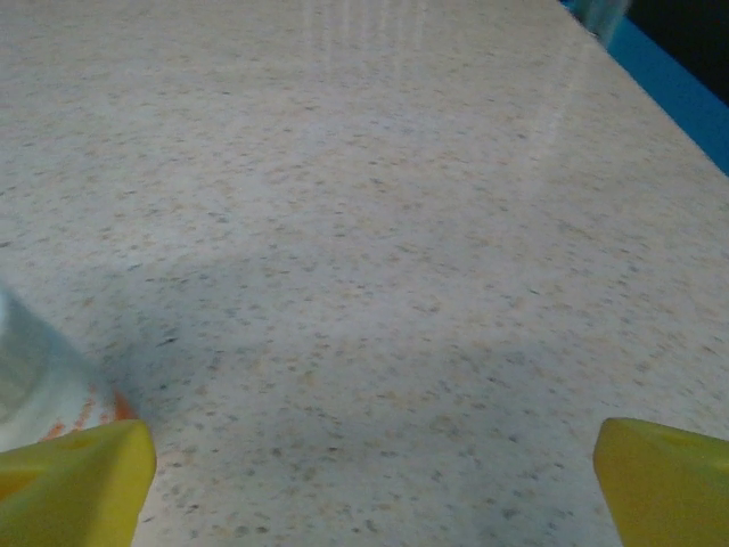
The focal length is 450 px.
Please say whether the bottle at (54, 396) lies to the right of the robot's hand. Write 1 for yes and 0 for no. 0
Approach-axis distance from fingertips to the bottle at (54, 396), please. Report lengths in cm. 1.6
